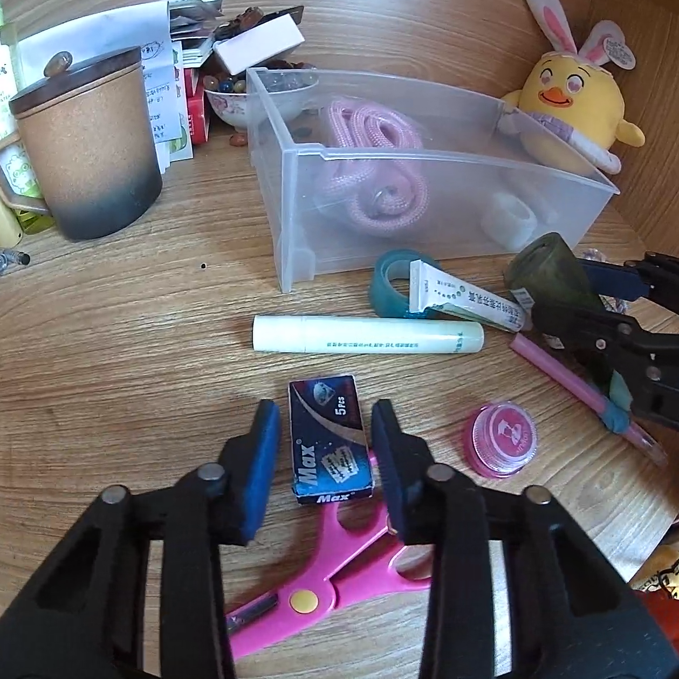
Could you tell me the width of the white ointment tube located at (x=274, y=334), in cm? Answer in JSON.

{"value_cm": 1.5}

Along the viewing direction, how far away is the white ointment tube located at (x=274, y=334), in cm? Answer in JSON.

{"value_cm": 13.7}

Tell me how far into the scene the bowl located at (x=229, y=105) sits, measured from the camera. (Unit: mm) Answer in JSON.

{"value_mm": 227}

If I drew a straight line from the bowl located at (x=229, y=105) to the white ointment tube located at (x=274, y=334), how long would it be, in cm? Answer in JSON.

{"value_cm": 22.0}

